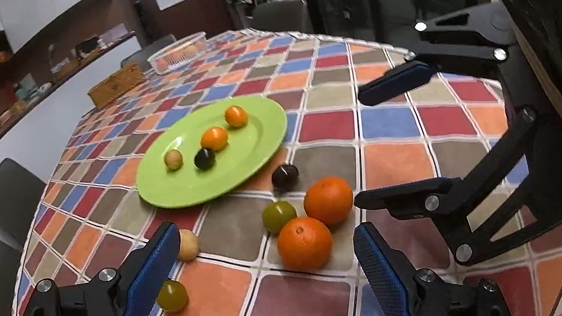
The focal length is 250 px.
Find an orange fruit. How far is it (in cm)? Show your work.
Location: (214, 139)
Edge pixels: (202, 134), (227, 141)
Apparent size = sqrt((227 - 202)**2 + (141 - 134)**2) = 26 px
Actual size ~ 3.3 cm
Distance = focal length * actual size / apparent size = 250 * 3.3 / 26 = 31.7 cm
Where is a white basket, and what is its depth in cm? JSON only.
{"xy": [189, 47], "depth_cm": 84.2}
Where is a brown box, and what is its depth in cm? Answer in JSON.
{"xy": [126, 78], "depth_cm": 88.1}
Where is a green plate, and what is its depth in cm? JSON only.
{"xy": [173, 192], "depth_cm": 27.4}
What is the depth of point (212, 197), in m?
0.237
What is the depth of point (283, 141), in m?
0.305
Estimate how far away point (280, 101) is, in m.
0.388
